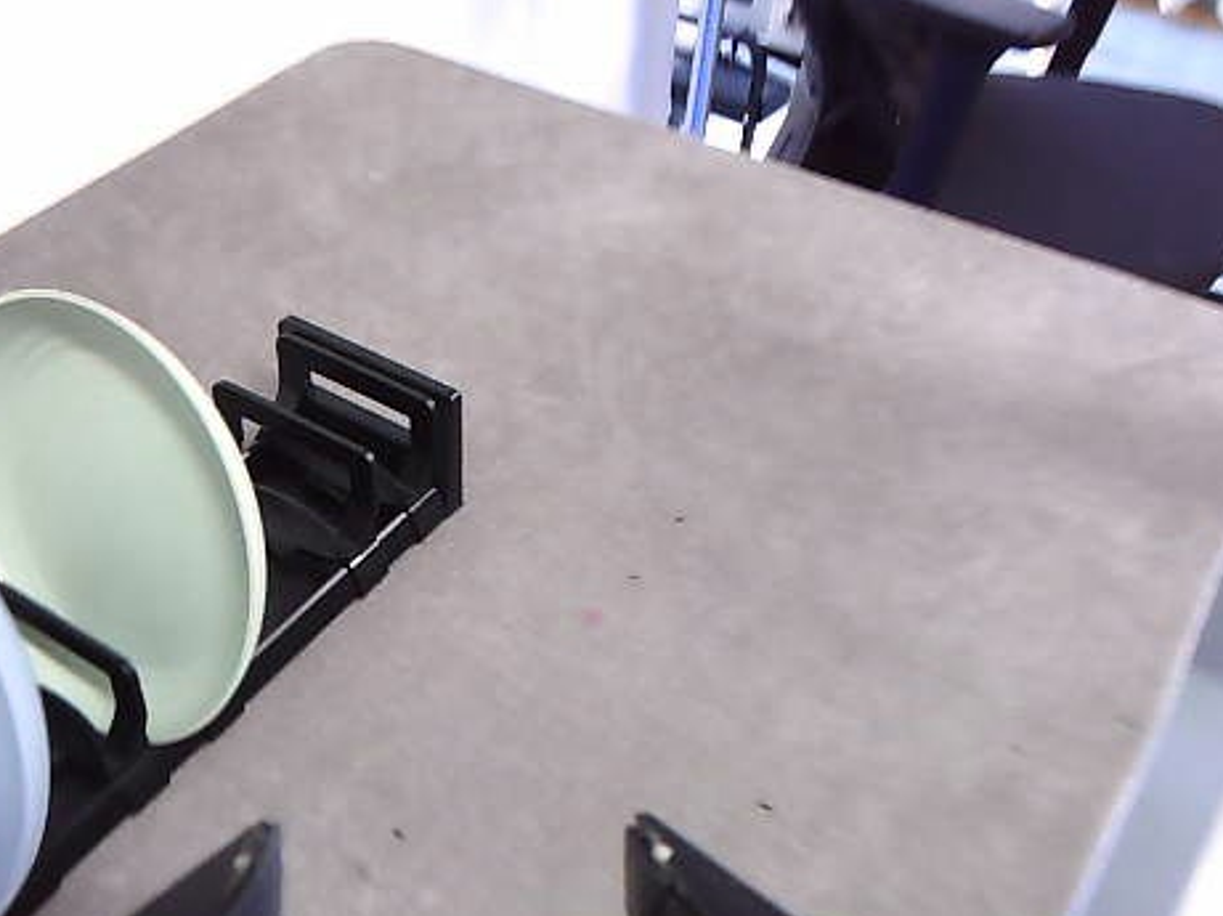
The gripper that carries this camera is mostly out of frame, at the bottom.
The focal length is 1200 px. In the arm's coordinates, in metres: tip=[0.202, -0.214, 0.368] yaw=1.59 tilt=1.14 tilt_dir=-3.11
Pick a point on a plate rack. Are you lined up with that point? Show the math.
Plate rack: pixel (126, 691)
Where the gripper would land if it went straight down: below the image
Gap right in the image ≈ -0.150 m
Gap up in the image ≈ 0.278 m
Image right, in the arm's axes = (cos(yaw), sin(yaw)) = (cos(1.59), sin(1.59)) = (-0.019, 1.000)
Image up, in the arm's axes = (-sin(yaw), cos(yaw)) = (-1.000, -0.019)
Move = gap right · image right + gap up · image up = -0.150 · (-0.019, 1.000) + 0.278 · (-1.000, -0.019) = (-0.275, -0.155) m
New position = tip + move = (0.202, -0.214) + (-0.275, -0.155) = (-0.073, -0.369) m
Length of the move = √((-0.275)² + (-0.155)²) = 0.316 m
Lined up (within 0.02 m)? 0.316 ≥ 0.02, so no
